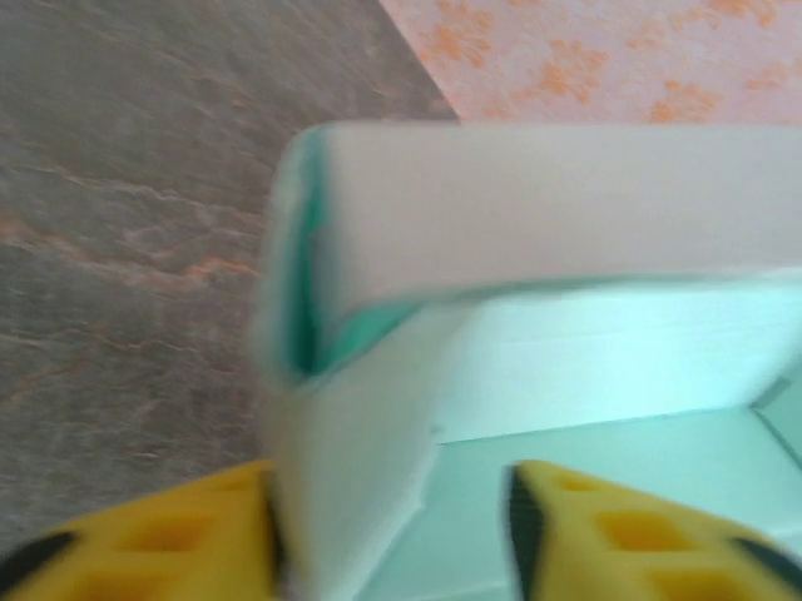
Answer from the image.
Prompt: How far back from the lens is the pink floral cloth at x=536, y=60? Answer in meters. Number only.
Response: 0.394

